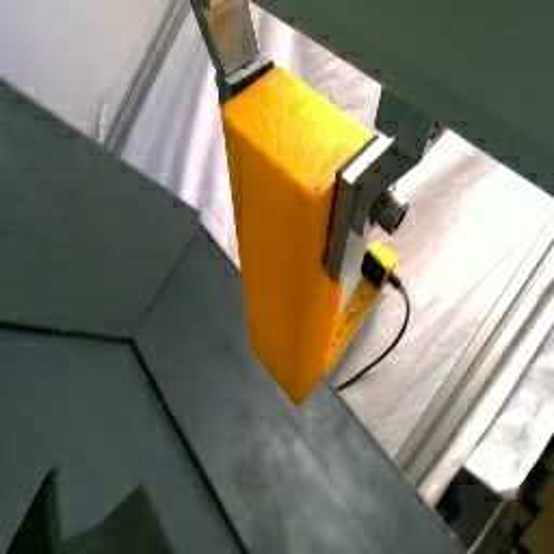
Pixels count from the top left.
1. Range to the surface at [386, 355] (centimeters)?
It's 55.3 cm away.
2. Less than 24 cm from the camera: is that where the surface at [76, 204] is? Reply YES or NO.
NO
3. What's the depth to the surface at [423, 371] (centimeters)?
54.6 cm.
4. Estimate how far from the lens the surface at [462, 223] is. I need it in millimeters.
That's 562 mm.
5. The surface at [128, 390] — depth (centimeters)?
44.8 cm.
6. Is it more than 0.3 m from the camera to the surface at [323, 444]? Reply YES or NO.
YES
